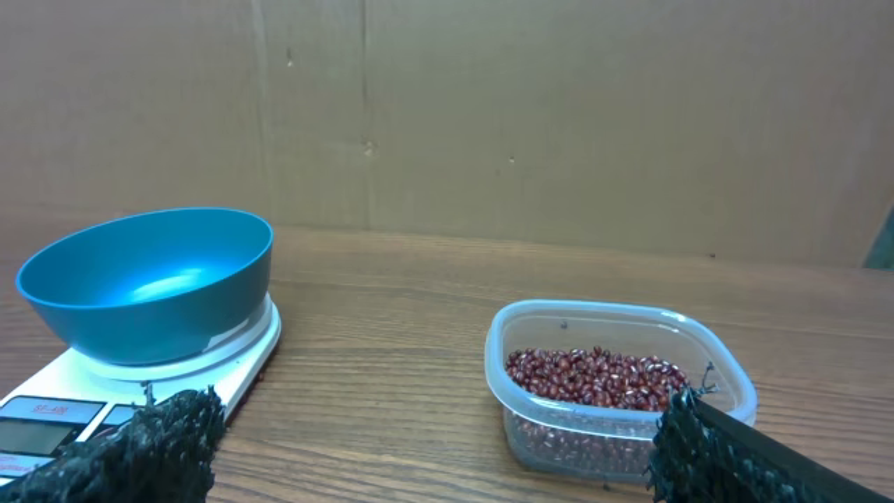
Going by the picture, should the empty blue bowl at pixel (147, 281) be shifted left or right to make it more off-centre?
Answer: left
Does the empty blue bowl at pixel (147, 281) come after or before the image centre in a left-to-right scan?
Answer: before
